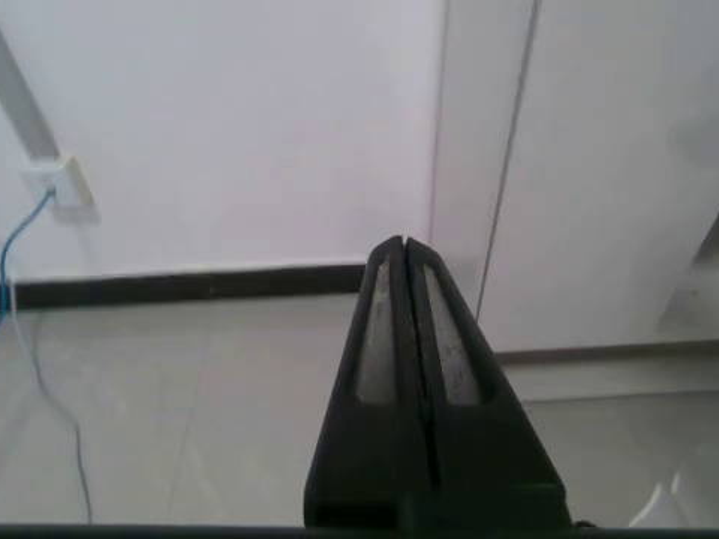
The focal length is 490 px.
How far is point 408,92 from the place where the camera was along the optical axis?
72.8cm

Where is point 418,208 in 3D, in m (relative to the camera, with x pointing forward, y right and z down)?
(0.858, 0.102, -0.105)

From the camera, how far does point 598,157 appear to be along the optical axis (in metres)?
0.505

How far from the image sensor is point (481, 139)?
20.90 inches

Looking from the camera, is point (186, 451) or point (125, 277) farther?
point (125, 277)

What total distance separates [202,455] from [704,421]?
0.802 meters

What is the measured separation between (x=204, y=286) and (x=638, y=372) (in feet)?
2.571

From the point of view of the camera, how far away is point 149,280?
2.926ft

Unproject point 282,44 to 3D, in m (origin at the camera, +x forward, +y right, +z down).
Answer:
(0.681, -0.108, -0.313)

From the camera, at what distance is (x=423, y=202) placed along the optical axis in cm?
84.7

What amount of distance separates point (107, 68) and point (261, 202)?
0.952ft

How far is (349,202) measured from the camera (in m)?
0.840

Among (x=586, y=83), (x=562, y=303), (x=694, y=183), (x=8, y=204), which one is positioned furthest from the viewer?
(x=8, y=204)

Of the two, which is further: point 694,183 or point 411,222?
point 411,222

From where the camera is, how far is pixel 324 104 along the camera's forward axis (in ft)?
2.410

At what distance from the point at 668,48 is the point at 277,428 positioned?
0.691 metres

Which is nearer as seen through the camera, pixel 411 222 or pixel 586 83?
pixel 586 83

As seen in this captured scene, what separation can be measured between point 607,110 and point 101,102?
66.3 cm

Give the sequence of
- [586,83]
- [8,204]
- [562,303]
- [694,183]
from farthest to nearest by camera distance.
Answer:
[8,204] > [562,303] > [694,183] > [586,83]

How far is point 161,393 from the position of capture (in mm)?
808

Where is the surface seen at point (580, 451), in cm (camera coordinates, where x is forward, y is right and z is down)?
(74.1, 33.9, 28.1)

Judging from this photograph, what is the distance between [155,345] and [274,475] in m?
0.337

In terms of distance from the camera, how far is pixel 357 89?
72.4 centimetres
